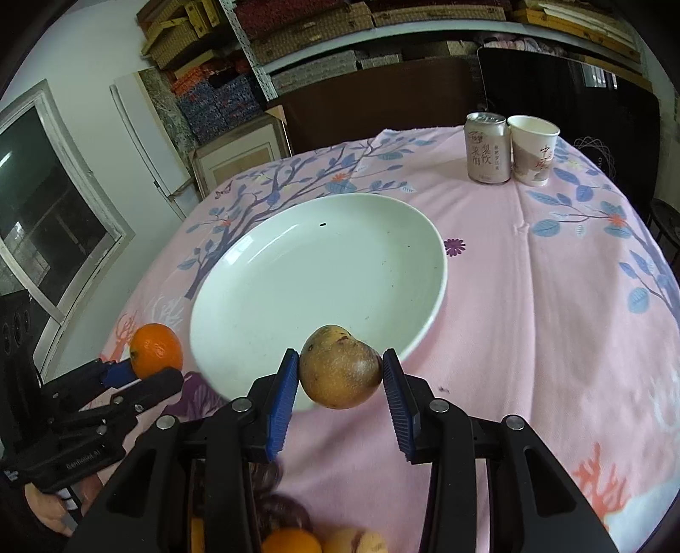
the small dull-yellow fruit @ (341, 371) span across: 37mm
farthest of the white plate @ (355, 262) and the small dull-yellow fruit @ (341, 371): the white plate
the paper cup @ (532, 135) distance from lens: 206mm
